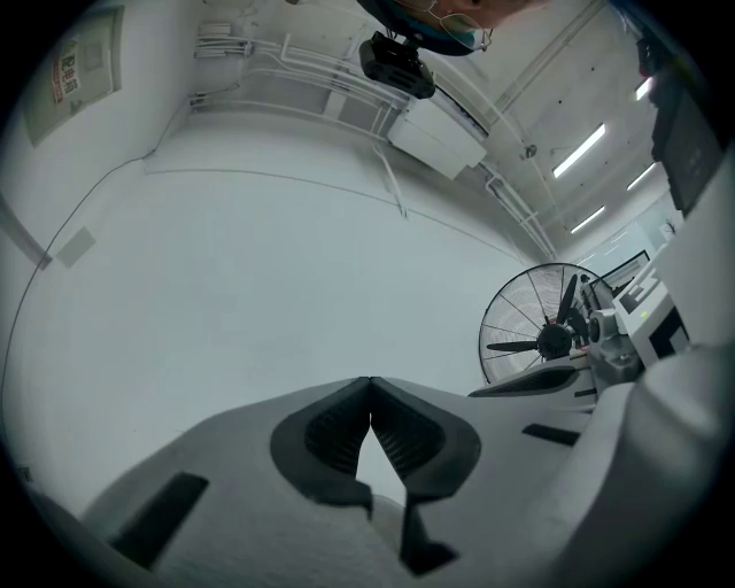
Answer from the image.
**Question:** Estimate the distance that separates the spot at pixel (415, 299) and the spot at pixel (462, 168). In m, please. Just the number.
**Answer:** 1.906

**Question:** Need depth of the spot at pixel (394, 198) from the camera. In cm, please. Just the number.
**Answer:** 123.3

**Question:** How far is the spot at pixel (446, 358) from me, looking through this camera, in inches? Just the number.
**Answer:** 30.0

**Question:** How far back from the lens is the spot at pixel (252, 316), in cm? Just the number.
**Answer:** 49.0

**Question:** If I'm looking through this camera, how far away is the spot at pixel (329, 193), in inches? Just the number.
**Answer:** 36.6

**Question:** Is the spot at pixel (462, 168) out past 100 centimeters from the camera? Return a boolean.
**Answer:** true

